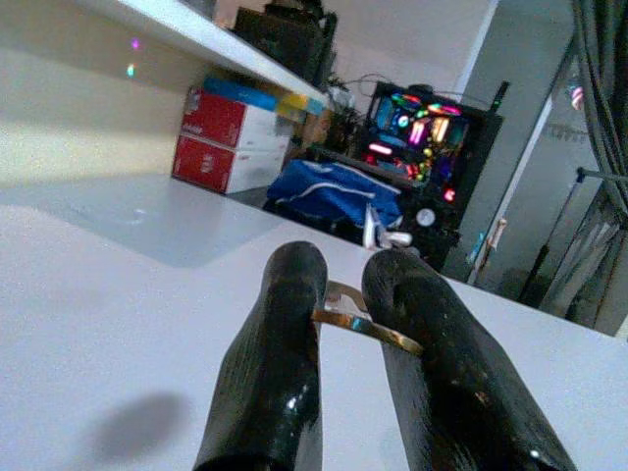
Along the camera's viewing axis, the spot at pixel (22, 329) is 296 mm out.
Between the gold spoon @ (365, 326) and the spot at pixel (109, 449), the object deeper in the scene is the spot at pixel (109, 449).
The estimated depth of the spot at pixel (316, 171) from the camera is 907 mm.
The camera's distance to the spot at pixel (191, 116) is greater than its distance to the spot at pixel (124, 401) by 630 mm.
